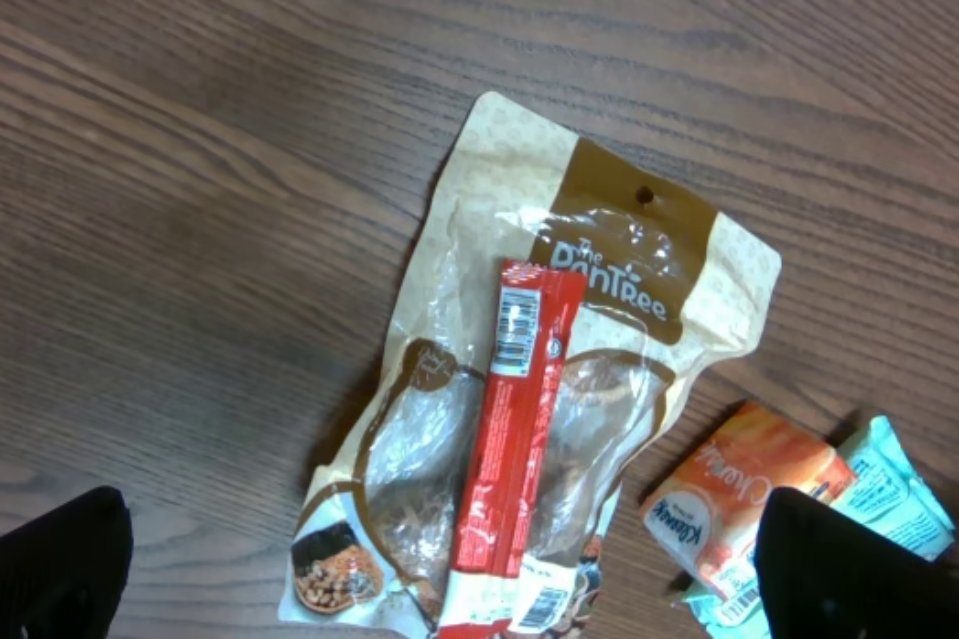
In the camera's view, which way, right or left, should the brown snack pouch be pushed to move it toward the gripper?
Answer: Left.
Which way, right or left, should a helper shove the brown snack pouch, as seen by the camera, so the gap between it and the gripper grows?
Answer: Right.
